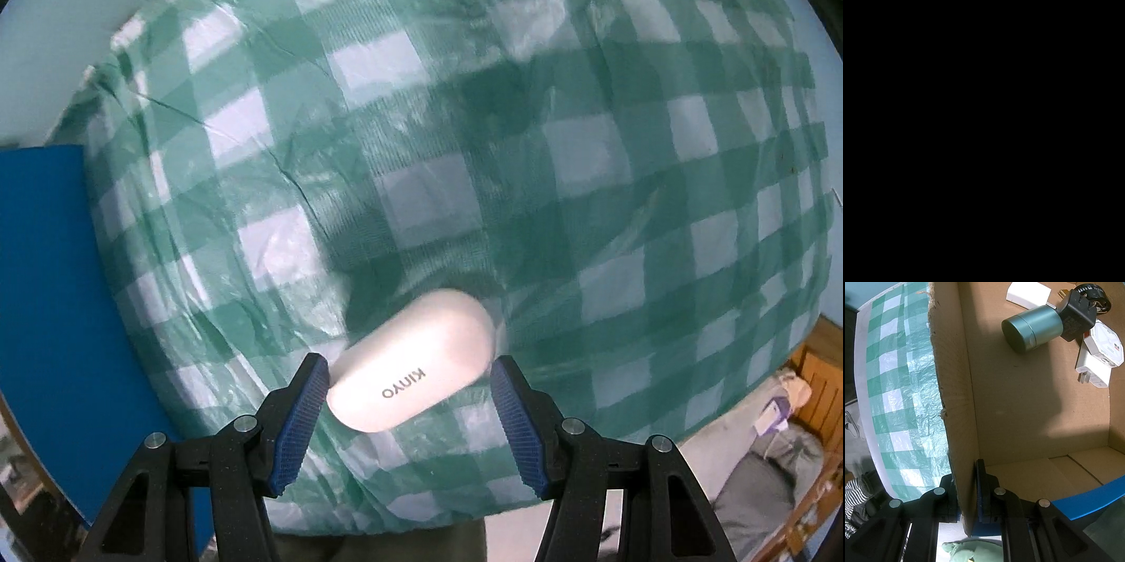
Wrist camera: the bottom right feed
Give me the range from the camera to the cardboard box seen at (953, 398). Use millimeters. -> around 76 mm
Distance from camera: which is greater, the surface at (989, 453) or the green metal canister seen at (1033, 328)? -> the surface at (989, 453)
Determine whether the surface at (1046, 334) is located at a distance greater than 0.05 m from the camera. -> yes
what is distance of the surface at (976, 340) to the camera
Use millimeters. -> around 159 mm
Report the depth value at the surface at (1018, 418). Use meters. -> around 0.175 m
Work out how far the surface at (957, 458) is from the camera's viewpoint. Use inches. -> around 2.9 in
